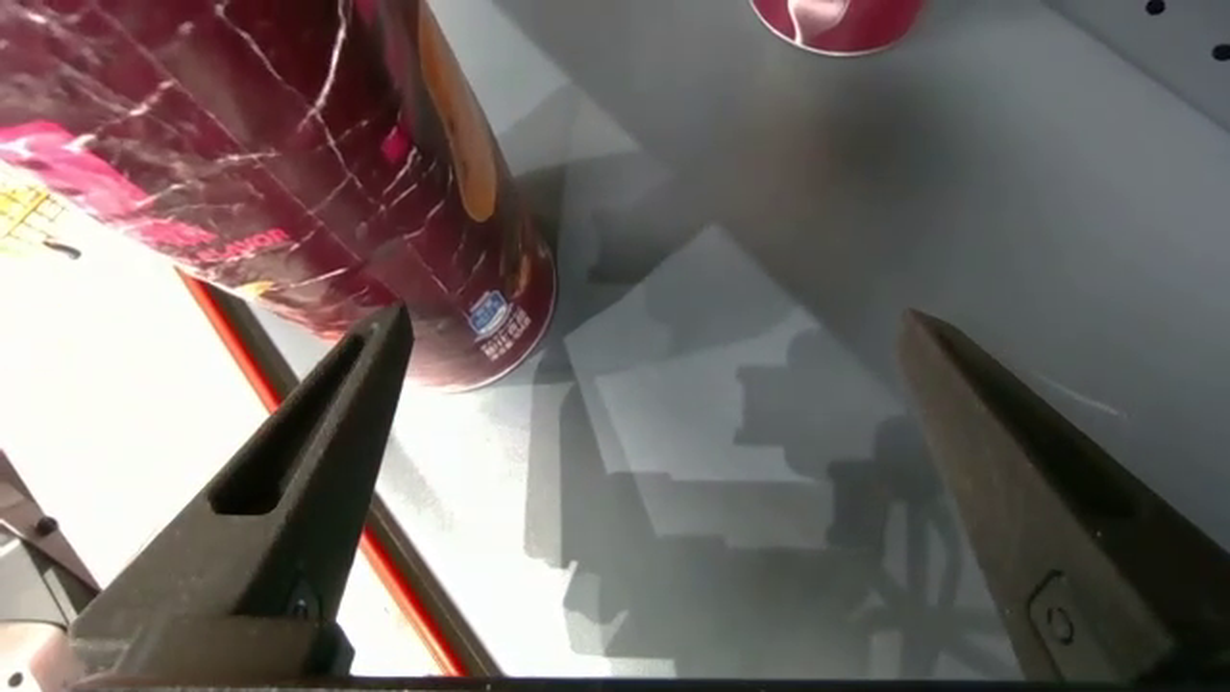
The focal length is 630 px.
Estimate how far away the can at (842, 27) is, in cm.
22.3
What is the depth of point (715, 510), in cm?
18.7
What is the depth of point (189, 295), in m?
0.217
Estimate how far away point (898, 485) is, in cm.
18.7
